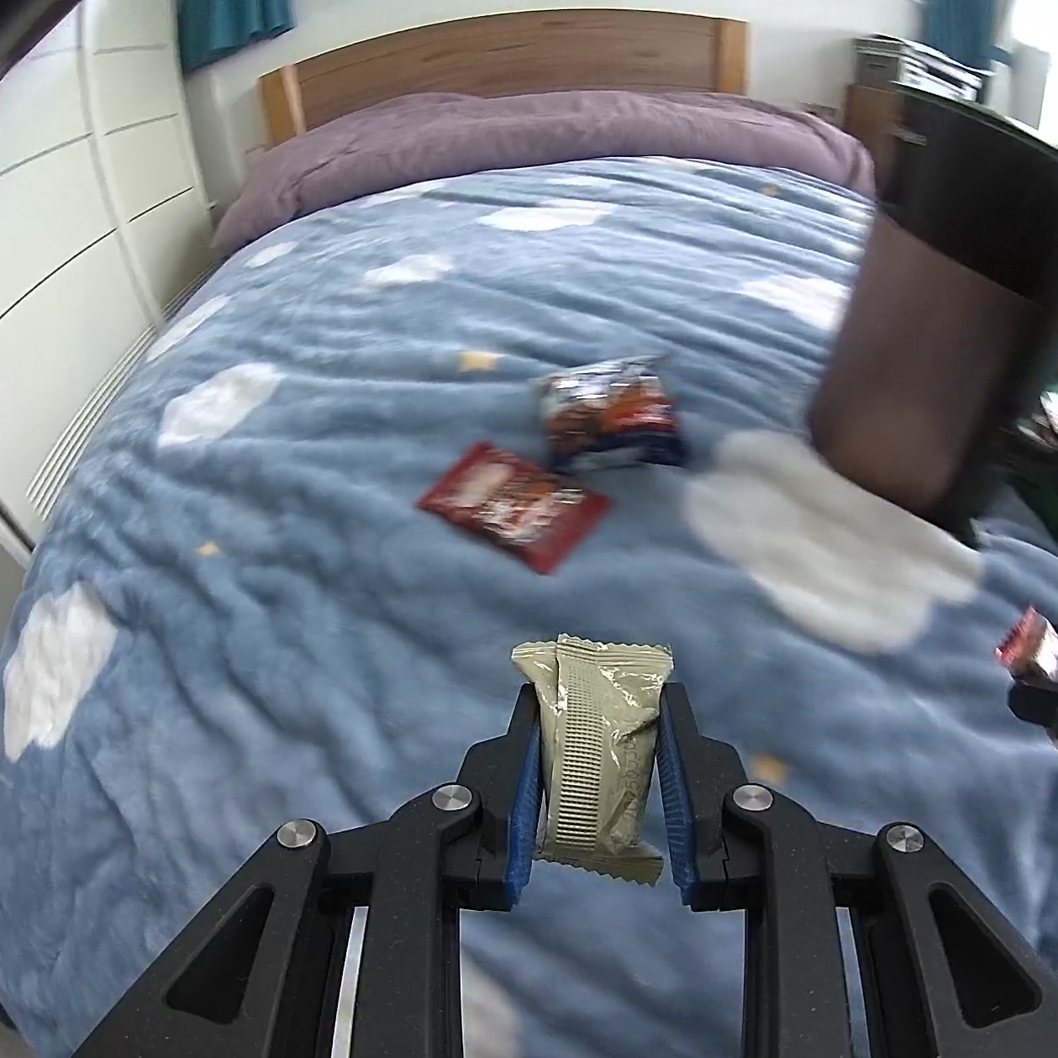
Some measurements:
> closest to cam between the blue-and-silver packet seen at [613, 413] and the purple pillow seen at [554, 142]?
blue-and-silver packet
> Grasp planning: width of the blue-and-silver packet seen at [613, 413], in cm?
7
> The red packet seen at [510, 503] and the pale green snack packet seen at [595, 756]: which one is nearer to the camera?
pale green snack packet
